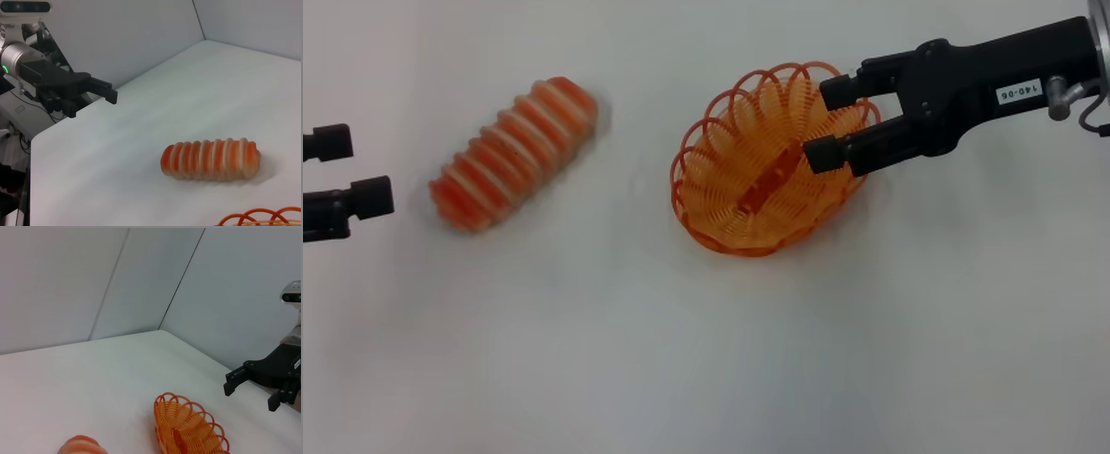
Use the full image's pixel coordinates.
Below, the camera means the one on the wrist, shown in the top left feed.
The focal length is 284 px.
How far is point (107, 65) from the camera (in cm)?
82.1
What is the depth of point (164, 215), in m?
0.396
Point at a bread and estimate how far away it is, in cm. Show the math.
Location: (210, 158)
Opposite edges: (160, 159), (260, 159)
Size in pixels = 260 - 160 = 100 px
Physical size ≈ 14.5 cm
Distance from the camera = focal length × physical size / size in pixels = 284 × 14.5 / 100 = 41.2 cm
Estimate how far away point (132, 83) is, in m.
0.852
